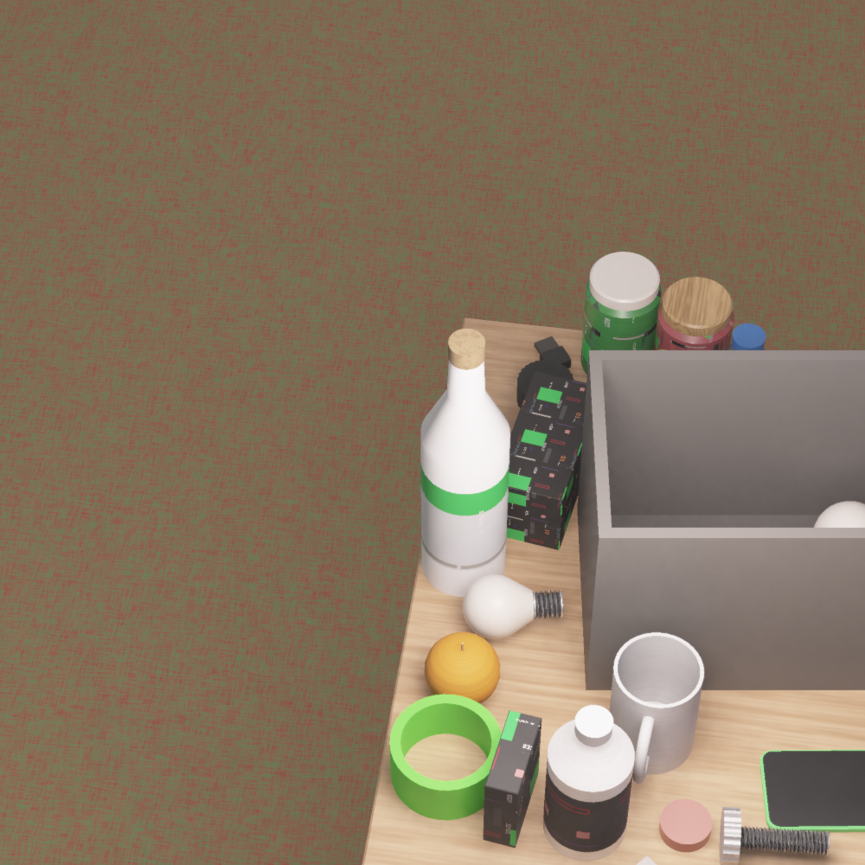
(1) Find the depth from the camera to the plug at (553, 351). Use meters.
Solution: 2.3 metres
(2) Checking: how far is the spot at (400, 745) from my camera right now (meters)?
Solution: 2.0 metres
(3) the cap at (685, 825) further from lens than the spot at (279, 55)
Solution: no
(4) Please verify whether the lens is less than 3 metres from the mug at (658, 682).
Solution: yes
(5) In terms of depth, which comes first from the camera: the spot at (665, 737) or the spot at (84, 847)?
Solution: the spot at (665, 737)
